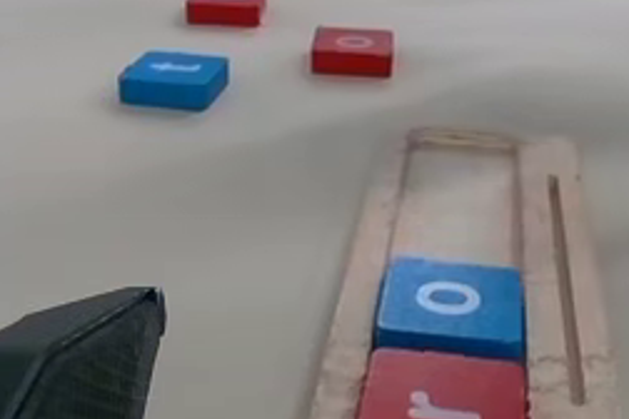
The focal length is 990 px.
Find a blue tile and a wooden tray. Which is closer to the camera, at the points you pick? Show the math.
Blue tile: pixel (438, 305), depth ≈ 20.0 cm
Wooden tray: pixel (532, 223), depth ≈ 24.3 cm
Depths: 20.0 < 24.3
Answer: blue tile
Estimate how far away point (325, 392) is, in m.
0.181
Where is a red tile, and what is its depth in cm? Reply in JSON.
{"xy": [443, 417], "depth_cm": 17.1}
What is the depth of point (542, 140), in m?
0.288
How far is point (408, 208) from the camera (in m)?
0.251
